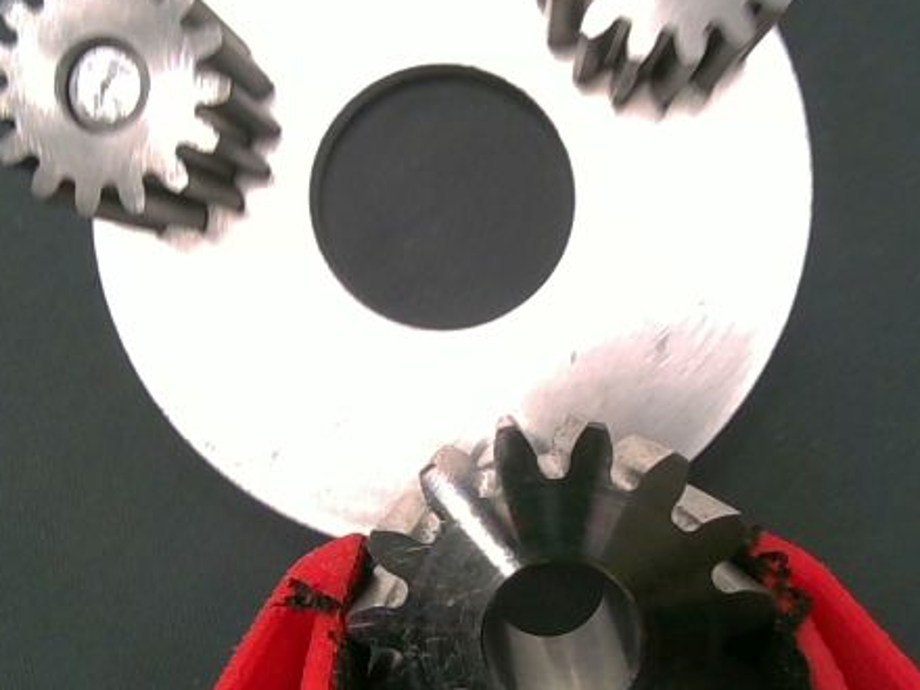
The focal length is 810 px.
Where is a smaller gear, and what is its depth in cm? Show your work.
Location: (132, 99)
Edge pixels: (36, 195), (209, 11)
Span in the image = sqrt((209 - 36)^2 + (195 - 11)^2) = 253 px
True span: about 4.2 cm
Distance = focal length * true span / span in the image = 810 * 4.2 / 253 = 13.4 cm
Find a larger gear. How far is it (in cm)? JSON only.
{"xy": [542, 638], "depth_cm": 8.5}
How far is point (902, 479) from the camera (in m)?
0.163
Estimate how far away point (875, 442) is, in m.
0.163
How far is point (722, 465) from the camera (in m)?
0.162
